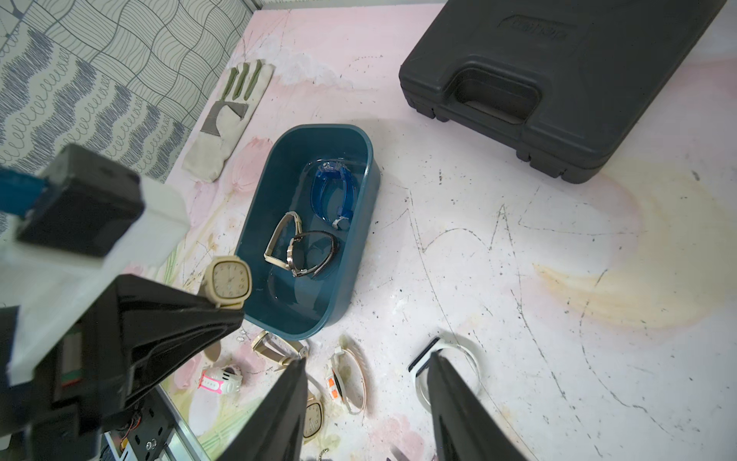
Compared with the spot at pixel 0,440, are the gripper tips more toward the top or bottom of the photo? The gripper tips are closer to the top edge than the spot at pixel 0,440.
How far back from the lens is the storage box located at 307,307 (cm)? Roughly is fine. It's about 35 cm away.
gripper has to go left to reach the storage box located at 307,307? yes
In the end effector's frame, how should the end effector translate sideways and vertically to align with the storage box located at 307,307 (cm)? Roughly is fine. The gripper should go 8 cm to the left and 16 cm down.
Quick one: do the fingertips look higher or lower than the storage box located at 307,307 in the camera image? The fingertips are lower in the camera image.
